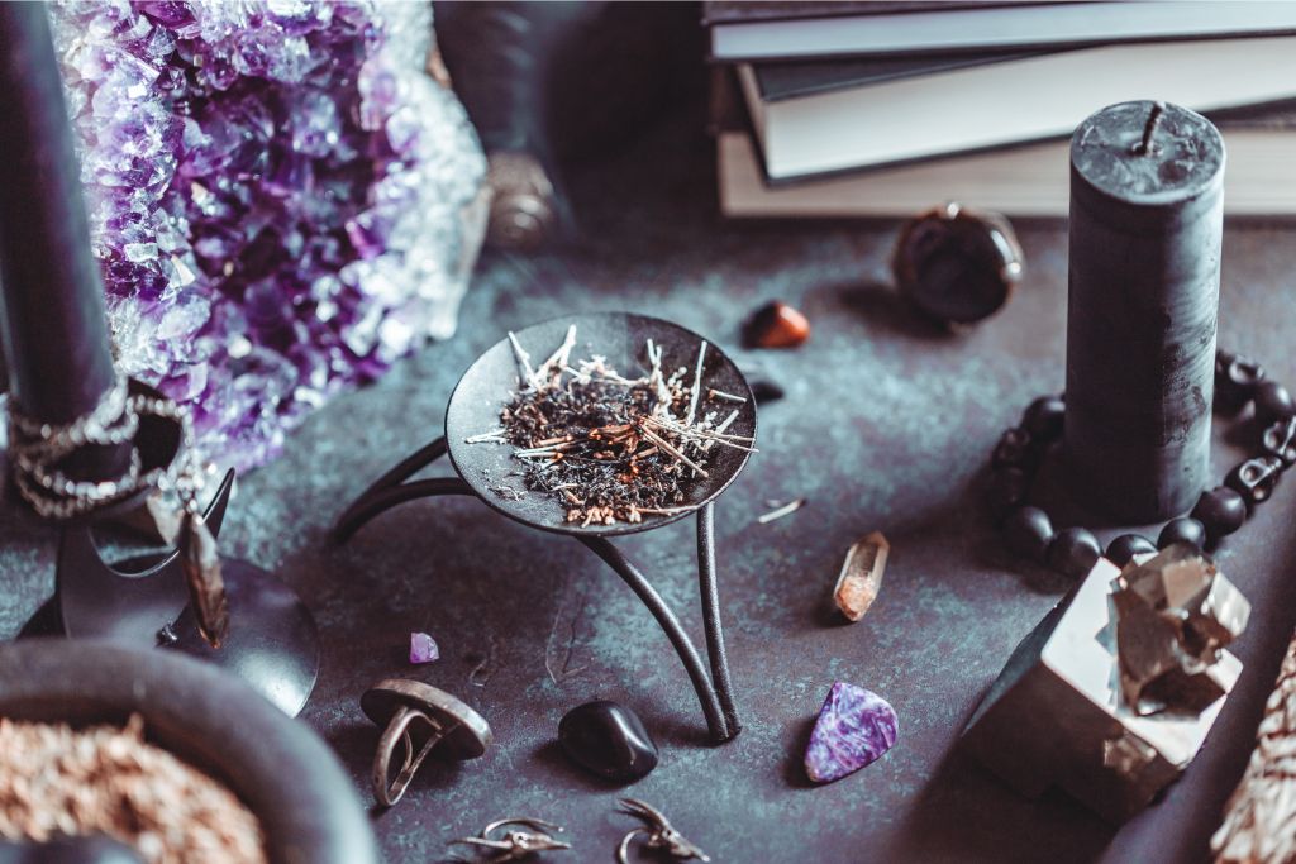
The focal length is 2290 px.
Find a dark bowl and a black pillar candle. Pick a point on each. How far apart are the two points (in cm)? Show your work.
Dark bowl: pixel (623, 359), depth ≈ 68.2 cm
Black pillar candle: pixel (1143, 308), depth ≈ 63.5 cm
Difference across the image ≈ 14.5 cm
Depth difference = 68.2 − 63.5 = 4.7 cm
Straight-line distance = √(difference across the image² + depth difference²) = √(14.5² + 4.7²) = 15.2 cm
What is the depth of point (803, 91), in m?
0.721
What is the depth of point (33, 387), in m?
0.556
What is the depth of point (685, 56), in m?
0.837
